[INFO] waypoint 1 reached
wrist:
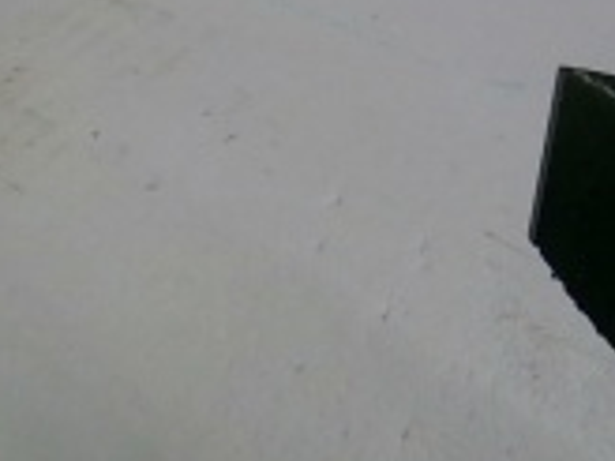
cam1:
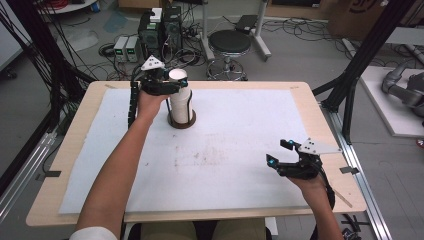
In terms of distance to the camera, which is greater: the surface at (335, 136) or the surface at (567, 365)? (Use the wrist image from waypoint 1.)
the surface at (335, 136)
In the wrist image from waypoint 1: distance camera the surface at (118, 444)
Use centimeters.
about 18.9 centimeters
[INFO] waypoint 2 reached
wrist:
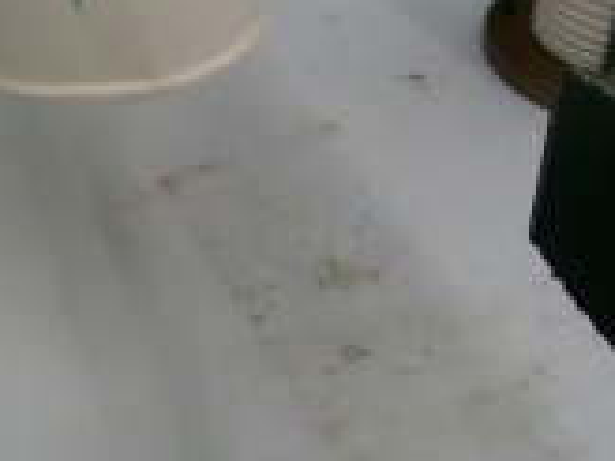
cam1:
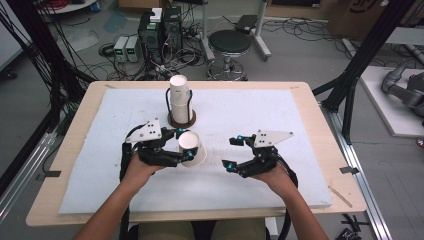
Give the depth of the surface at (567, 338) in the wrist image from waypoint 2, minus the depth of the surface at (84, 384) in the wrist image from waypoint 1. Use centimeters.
5.5 centimeters
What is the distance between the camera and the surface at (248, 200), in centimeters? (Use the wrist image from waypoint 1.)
about 24.4 centimeters
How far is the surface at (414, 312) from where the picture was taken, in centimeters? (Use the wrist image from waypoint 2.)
about 25.8 centimeters
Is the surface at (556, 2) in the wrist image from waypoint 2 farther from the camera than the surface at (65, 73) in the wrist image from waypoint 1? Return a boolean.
true
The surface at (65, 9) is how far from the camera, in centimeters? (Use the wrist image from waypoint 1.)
about 30.9 centimeters
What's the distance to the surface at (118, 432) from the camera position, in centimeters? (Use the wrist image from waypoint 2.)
about 22.4 centimeters
